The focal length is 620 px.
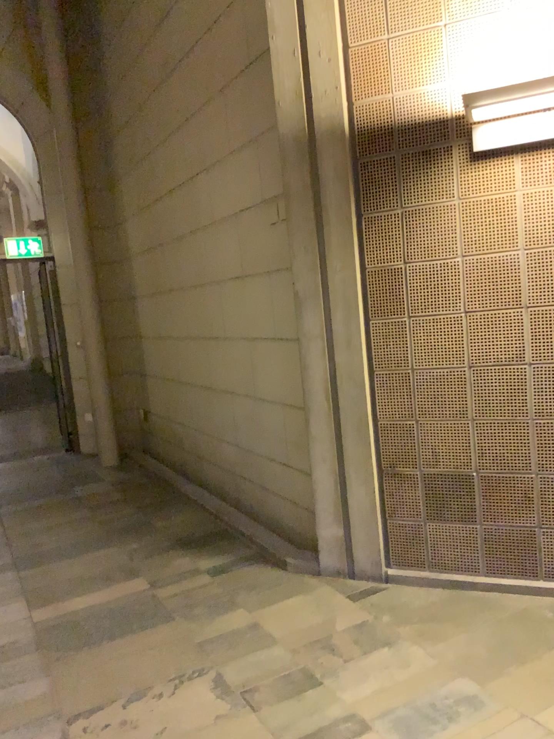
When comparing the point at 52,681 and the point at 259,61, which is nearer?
the point at 52,681

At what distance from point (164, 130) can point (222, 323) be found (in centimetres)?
175

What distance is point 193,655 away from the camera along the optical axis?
2596 millimetres

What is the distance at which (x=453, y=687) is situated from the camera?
2232mm

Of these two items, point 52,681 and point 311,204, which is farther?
point 311,204

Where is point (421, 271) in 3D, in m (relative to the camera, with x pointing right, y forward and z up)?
(0.68, 2.88, 0.42)

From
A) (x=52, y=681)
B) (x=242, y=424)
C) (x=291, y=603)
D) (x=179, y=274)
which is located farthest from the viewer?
(x=179, y=274)

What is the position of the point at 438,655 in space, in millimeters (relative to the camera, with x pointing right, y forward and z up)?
(643, 2432, -1160)

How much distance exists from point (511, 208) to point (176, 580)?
8.23ft

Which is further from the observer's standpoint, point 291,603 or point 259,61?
point 259,61

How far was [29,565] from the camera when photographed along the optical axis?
3.69 m

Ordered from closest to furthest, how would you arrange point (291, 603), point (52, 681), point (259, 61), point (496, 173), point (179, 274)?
point (52, 681), point (496, 173), point (291, 603), point (259, 61), point (179, 274)

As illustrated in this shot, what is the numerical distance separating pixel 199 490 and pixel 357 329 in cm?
244

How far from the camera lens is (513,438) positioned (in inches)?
111

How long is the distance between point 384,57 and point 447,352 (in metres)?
1.38

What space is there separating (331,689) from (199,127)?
3602 millimetres

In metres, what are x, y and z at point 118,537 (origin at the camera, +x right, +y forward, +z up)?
(-1.03, 4.05, -1.15)

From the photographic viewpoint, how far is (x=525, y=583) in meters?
2.86

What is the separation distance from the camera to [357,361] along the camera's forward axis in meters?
3.02

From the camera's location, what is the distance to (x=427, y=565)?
304 cm

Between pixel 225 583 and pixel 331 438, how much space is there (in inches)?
37.8

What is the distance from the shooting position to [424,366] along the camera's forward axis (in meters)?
2.93

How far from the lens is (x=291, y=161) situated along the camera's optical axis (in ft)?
9.87
